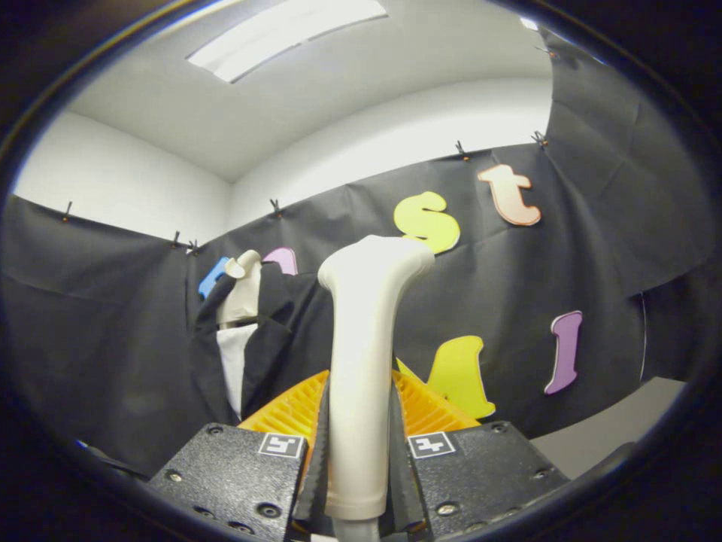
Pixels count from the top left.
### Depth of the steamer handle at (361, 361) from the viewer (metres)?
0.113 m or so.

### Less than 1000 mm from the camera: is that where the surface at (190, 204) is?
No

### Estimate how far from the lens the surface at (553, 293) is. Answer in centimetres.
About 53.0 cm from the camera.

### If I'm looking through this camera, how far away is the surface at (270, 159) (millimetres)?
Looks like 1732 mm.

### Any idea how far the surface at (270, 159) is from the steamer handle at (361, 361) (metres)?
approx 2.112 m

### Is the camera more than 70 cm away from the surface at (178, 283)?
Yes

